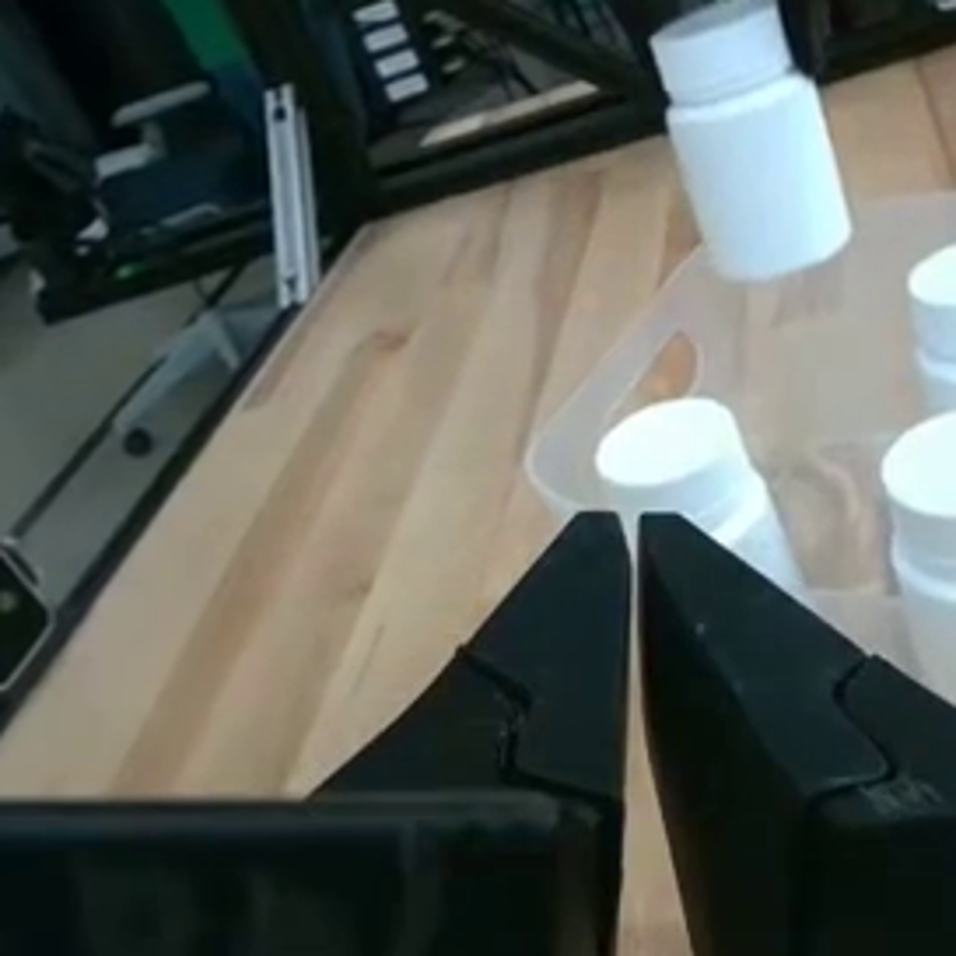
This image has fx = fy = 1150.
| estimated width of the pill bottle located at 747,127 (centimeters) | 3.9 |
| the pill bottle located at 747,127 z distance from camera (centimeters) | 29.2 |
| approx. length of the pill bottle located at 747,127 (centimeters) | 7.3 |
